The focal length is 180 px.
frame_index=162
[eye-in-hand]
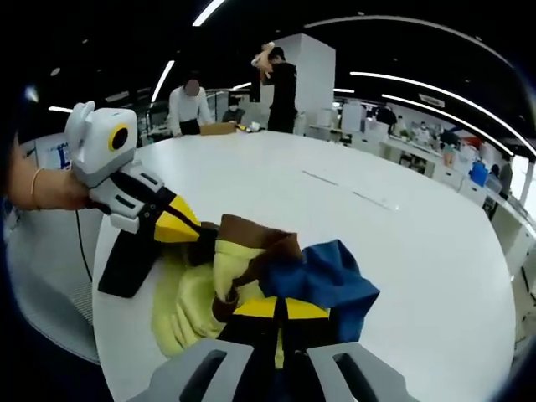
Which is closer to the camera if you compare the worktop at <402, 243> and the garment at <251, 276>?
the garment

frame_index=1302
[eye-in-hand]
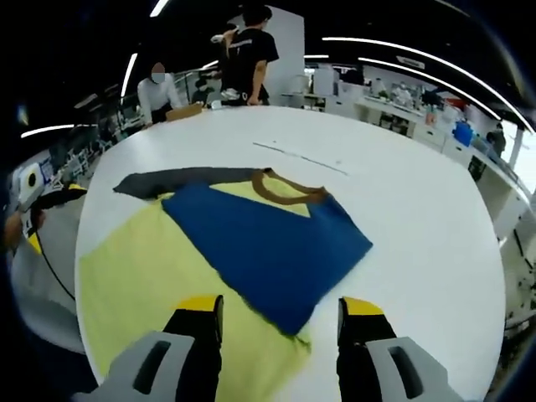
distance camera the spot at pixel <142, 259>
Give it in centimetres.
19.6 centimetres

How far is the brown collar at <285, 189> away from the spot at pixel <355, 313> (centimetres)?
24.1 centimetres

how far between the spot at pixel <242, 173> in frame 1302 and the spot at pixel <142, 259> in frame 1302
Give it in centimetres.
24.6 centimetres

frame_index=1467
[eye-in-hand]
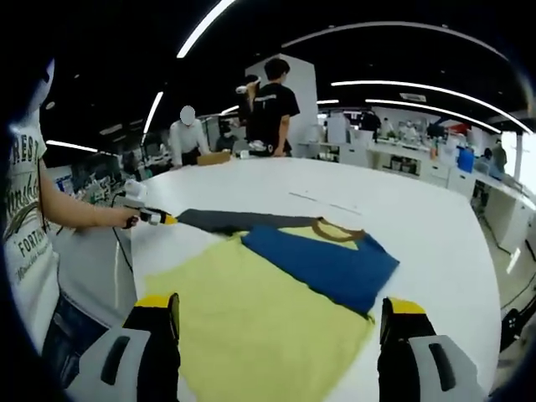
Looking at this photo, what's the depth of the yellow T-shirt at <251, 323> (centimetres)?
22.1 centimetres

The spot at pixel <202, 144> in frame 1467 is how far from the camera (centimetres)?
176.5 centimetres

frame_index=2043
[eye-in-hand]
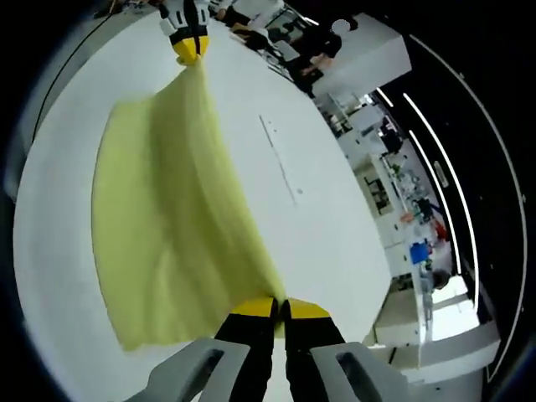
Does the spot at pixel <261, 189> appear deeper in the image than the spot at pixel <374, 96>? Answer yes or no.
no

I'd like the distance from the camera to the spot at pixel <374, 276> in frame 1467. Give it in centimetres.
26.6 centimetres

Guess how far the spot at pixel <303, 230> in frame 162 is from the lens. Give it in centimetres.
28.2 centimetres

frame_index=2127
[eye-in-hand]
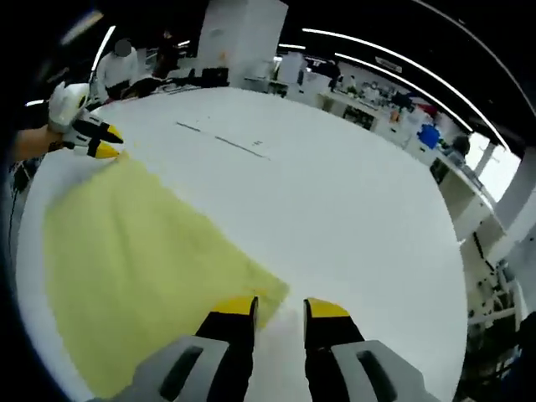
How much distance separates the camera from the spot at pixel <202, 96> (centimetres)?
61.6 centimetres

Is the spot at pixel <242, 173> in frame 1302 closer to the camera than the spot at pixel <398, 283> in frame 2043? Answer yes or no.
yes

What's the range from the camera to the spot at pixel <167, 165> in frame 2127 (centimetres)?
22.8 centimetres

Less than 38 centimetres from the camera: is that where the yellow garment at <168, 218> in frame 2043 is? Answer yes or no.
yes

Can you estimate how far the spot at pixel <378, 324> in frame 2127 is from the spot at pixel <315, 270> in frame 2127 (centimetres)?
8.5 centimetres

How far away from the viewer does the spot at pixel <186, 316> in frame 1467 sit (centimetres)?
22.5 centimetres

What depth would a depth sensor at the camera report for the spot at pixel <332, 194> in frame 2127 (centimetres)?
24.9 centimetres

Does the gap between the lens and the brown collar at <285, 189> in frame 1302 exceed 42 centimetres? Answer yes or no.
no

